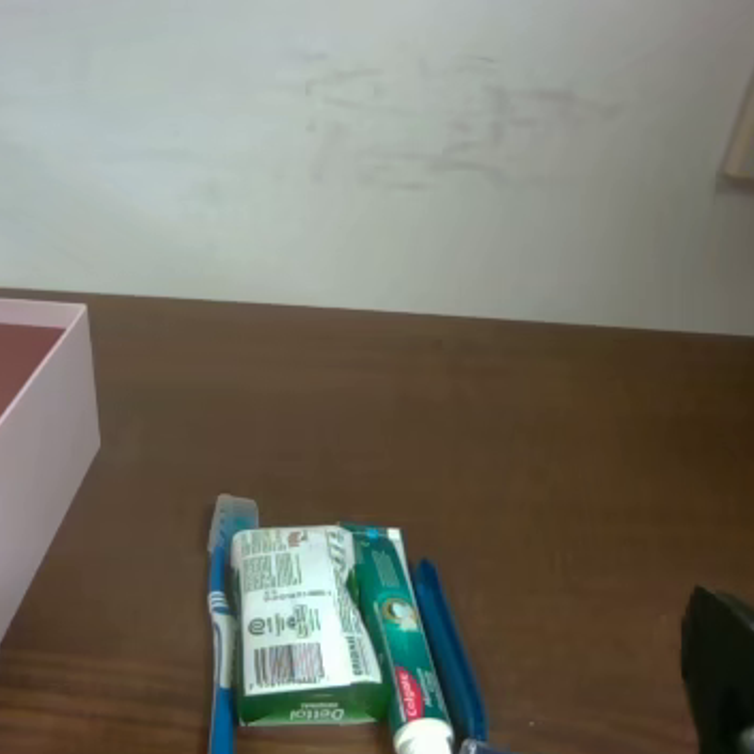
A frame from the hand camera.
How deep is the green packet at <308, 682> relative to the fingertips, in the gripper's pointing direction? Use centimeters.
11.1 cm forward.
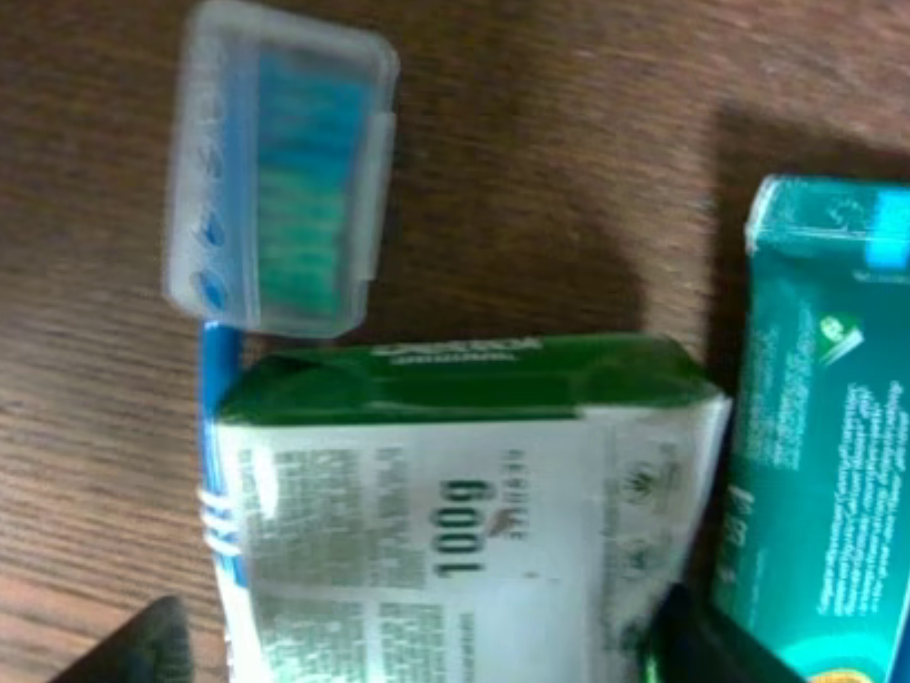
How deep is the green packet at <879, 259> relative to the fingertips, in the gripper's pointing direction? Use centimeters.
1.3 cm forward.
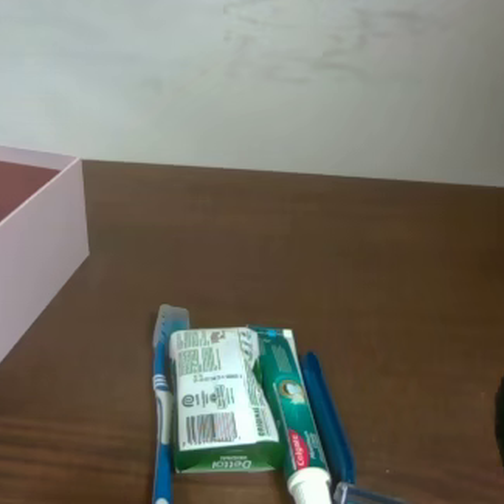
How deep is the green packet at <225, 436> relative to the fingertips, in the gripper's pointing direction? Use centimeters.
11.4 cm forward.
